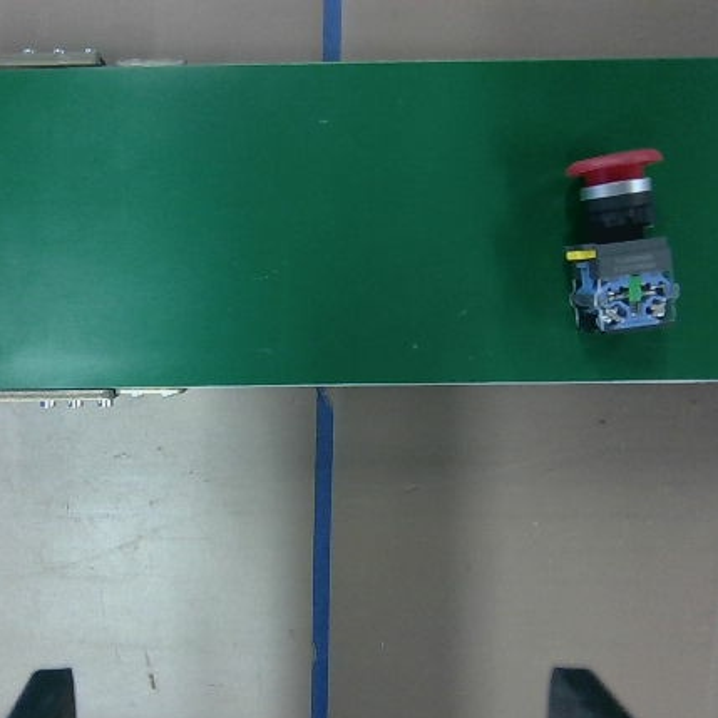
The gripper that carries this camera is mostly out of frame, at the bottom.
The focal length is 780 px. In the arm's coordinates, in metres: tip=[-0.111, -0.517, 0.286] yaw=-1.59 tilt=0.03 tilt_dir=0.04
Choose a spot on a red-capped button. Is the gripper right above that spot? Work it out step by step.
Red-capped button: at (625, 166)
Where the gripper would land: (285, 461)
Offset right in the picture ≈ 0.154 m
Offset up in the picture ≈ 0.146 m
Picture right, in the arm's axes = (cos(yaw), sin(yaw)) = (cos(-1.59), sin(-1.59)) = (-0.019, -1.000)
Picture up, in the arm's axes = (-sin(yaw), cos(yaw)) = (1.000, -0.019)
Move = offset right · picture right + offset up · picture up = 0.154 · (-0.019, -1.000) + 0.146 · (1.000, -0.019) = (0.143, -0.157) m
New position = tip + move = (-0.111, -0.517) + (0.143, -0.157) = (0.032, -0.674) m
Distance to move = √(0.143² + (-0.157)²) = 0.212 m
Lined up (within 0.02 m)? 0.212 ≥ 0.02, so no
